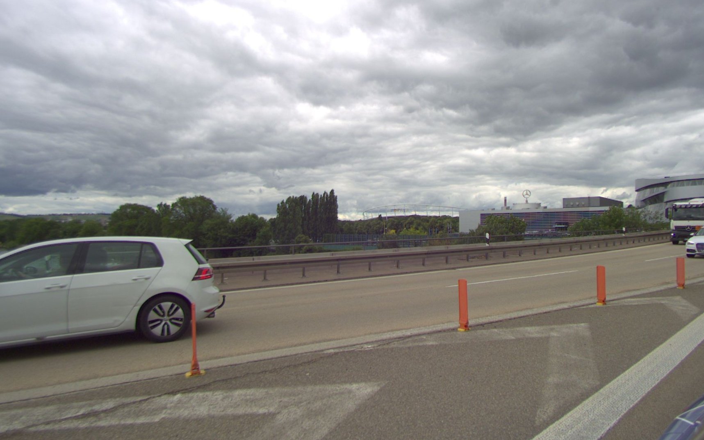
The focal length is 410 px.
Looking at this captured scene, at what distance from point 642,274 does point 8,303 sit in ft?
46.0

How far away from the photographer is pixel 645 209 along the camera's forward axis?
2277 inches

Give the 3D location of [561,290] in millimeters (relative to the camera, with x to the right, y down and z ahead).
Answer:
(4584, 1493, 8813)

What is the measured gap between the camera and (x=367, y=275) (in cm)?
1407

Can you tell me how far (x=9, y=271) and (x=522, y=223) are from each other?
79.5m

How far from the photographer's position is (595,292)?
8.41m

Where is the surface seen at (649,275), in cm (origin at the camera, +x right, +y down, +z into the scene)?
(820, 148, 1102)

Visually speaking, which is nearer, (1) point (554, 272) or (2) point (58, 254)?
(2) point (58, 254)

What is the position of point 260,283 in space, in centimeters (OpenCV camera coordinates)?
(-276, 185, 1234)

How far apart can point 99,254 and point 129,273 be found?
1.80 feet

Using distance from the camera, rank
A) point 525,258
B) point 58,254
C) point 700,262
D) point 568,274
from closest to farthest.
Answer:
point 58,254 → point 568,274 → point 700,262 → point 525,258

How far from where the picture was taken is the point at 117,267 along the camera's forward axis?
547cm

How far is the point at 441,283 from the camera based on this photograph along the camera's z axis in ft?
35.7

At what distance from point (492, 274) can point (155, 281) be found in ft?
34.5

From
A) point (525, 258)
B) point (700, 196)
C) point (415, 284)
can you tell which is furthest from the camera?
point (700, 196)

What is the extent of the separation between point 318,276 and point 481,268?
6192mm

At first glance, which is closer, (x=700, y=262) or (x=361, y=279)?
(x=361, y=279)

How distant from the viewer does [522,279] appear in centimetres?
1131

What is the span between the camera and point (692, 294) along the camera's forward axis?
8073 mm

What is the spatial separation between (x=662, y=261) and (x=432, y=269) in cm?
899

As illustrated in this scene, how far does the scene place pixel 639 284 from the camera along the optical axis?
9500 mm

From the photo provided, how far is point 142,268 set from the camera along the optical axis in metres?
5.55

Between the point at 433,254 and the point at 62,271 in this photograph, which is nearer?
the point at 62,271
